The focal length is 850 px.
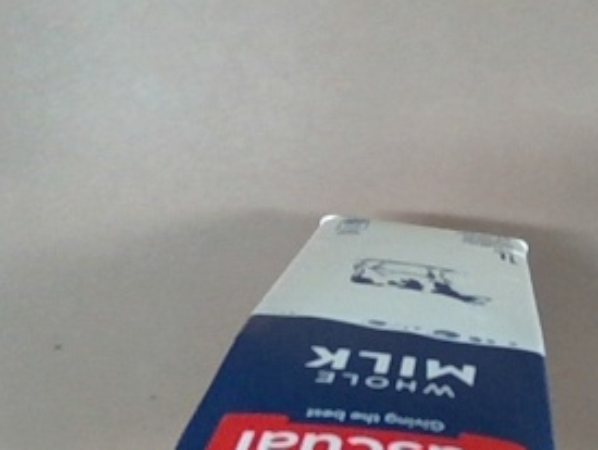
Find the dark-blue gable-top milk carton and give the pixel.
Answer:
(379, 440)

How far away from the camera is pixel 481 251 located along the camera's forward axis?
0.276 meters

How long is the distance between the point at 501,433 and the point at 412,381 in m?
0.023

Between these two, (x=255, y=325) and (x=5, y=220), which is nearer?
(x=255, y=325)

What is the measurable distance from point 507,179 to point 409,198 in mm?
43

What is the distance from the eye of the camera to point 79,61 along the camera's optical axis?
0.380 m

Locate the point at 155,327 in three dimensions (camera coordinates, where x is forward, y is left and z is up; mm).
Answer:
(390, 63, -47)

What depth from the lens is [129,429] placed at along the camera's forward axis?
0.398 meters

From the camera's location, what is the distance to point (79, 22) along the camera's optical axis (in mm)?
378

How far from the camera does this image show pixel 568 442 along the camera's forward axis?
0.368 metres

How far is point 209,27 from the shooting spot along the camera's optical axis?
37.0 cm

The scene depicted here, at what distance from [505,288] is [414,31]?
0.519 ft

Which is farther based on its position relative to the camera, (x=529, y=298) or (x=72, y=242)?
(x=72, y=242)

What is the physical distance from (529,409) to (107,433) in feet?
0.922

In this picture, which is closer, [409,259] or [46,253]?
[409,259]

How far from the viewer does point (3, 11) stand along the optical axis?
382 millimetres

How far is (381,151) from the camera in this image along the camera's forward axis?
365 millimetres

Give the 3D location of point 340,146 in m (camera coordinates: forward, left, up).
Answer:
(0.368, -0.019, 0.033)
